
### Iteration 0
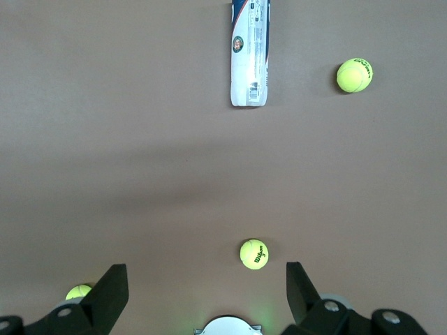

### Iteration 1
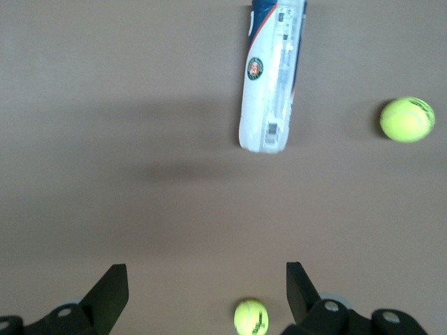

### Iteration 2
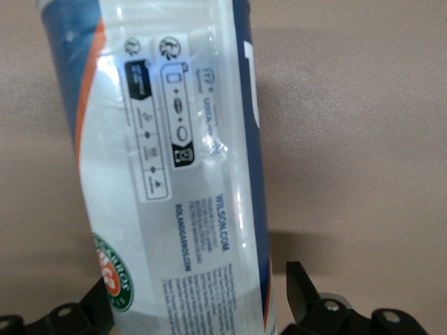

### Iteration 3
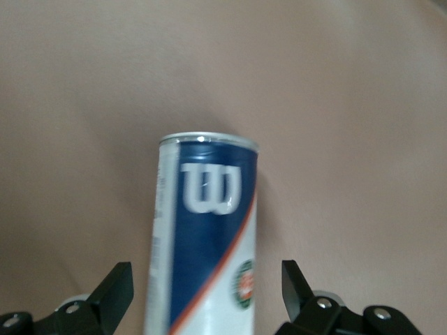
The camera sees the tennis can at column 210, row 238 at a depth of 15.2 centimetres.
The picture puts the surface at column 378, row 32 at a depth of 25.2 centimetres.
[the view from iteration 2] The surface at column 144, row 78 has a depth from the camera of 7.6 centimetres.
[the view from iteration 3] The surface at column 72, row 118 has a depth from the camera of 25.8 centimetres.
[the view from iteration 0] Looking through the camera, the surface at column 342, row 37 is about 56.3 centimetres away.
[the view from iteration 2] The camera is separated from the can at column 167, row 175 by 8.2 centimetres.
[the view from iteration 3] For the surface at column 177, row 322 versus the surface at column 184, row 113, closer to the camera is the surface at column 177, row 322.
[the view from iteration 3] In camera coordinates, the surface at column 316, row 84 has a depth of 25.0 centimetres.
